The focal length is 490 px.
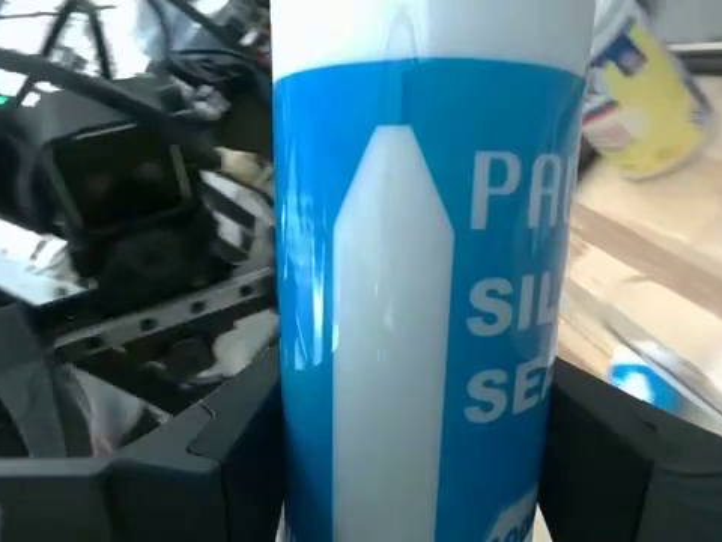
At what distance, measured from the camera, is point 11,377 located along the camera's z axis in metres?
0.150

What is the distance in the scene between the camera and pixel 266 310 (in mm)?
209

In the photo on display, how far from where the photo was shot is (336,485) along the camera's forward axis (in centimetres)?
7.1

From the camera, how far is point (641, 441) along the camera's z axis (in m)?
0.063

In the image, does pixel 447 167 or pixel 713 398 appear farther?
pixel 713 398

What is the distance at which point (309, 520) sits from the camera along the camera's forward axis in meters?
0.077

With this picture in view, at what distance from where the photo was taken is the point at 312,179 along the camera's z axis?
0.217 feet

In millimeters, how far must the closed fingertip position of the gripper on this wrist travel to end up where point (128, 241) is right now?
129

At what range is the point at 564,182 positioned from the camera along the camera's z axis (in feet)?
0.225

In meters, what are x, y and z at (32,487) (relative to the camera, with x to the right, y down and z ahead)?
(-0.024, 0.016, 0.035)

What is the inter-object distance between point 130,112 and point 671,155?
0.525 meters

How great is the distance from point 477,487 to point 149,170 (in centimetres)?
16.1

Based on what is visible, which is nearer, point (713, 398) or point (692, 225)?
point (713, 398)

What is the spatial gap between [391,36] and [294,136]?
0.060 feet

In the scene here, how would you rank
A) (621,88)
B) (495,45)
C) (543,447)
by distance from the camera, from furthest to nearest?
(621,88), (543,447), (495,45)

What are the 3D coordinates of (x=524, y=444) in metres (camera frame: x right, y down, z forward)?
(0.025, 0.026, 0.074)

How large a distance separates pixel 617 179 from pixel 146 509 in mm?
636

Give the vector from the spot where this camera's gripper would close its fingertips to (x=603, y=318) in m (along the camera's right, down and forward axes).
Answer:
(0.230, 0.028, 0.372)

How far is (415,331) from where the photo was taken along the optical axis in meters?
0.065

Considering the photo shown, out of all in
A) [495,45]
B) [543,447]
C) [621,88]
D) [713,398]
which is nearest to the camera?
[495,45]

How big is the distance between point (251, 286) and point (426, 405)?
0.479ft

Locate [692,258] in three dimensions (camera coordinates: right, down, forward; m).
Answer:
(0.301, -0.012, 0.443)

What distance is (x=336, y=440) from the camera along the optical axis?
2.76 inches

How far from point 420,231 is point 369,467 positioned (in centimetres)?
3.4

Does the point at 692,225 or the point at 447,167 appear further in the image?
the point at 692,225

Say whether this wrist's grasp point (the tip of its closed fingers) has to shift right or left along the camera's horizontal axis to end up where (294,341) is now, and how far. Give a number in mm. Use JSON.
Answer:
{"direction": "left", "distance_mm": 19}

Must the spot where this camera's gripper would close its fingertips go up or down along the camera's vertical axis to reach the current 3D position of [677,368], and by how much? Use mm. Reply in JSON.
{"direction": "down", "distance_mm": 60}
